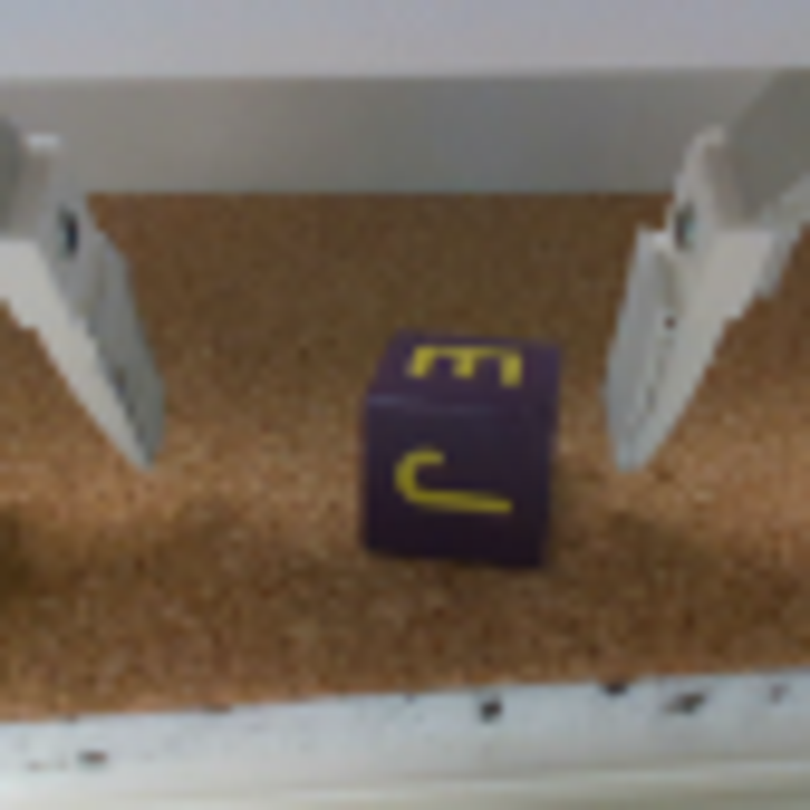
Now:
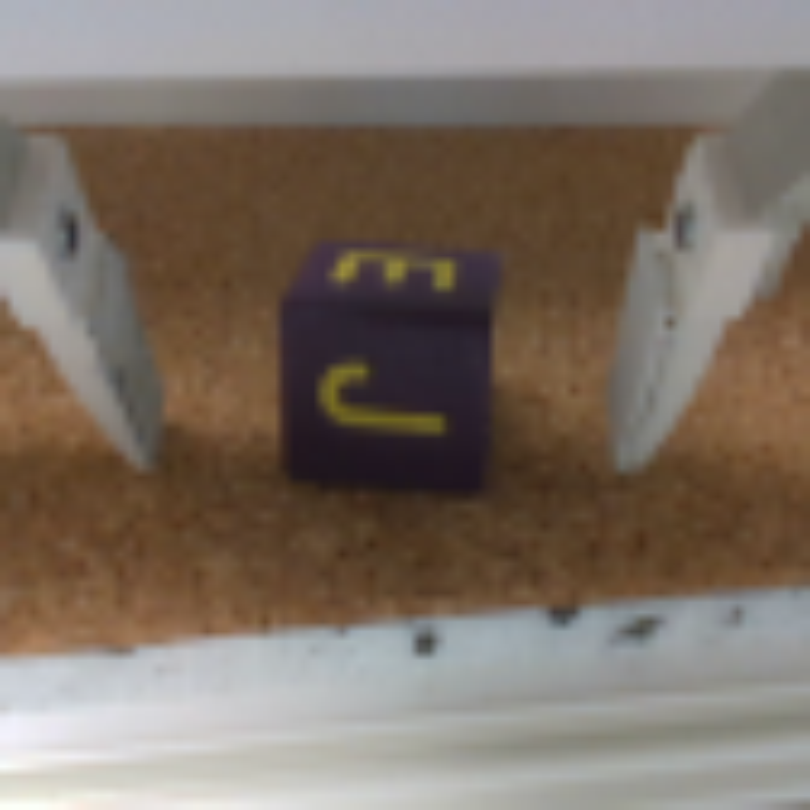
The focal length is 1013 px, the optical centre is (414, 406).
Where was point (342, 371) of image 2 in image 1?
[418, 456]
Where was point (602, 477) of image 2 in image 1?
[652, 555]
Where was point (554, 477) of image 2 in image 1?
[609, 554]
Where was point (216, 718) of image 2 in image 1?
[302, 773]
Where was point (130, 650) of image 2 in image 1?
[227, 710]
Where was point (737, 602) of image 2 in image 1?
[780, 680]
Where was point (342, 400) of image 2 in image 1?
[418, 482]
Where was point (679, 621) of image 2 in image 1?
[725, 697]
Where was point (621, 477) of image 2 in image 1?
[670, 556]
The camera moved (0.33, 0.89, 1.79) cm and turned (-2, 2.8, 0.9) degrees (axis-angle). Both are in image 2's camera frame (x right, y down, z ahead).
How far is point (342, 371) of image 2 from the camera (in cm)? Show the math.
Match in image 1: (418, 456)
Lens distortion: small
Without the rotation = (418, 456) rotated by (2, -2.8, -0.9) degrees = (369, 421)
Parallax in y = 421 - 371 = 50 px
Pixels from centre = 421 - 406 = 15 px
Depth = (focal length · move down - pixels from centre · move ahead) / parallax = (1013 · 0.89 - 15 · 1.79) / 50 = (901.57 - 26.85) / 50 = 874.72 / 50 = 17.5 cm
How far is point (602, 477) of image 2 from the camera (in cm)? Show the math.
Match in image 1: (652, 555)
Lens distortion: small
Without the rotation = (652, 555) rotated by (2, -2.8, -0.9) degrees = (601, 514)
Parallax in y = 514 - 477 = 37 px
Pixels from centre = 514 - 406 = 108 px
Depth = (focal length · move down - pixels from centre · move ahead) / parallax = (1013 · 0.89 - 108 · 1.79) / 37 = (901.57 - 193.32) / 37 = 708.25 / 37 = 19.1 cm
